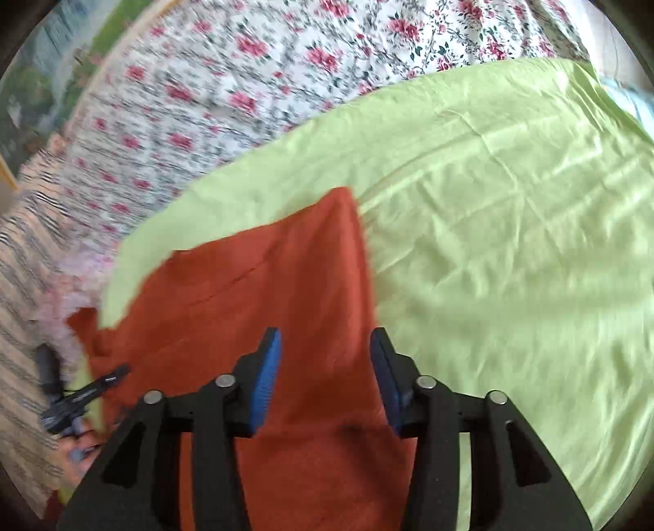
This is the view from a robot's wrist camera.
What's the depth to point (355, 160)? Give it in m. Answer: It's 0.270 m away.
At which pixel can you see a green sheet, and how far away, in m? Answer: (511, 244), 0.141 m
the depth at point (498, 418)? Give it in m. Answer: I'd say 0.054 m.
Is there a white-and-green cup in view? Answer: no
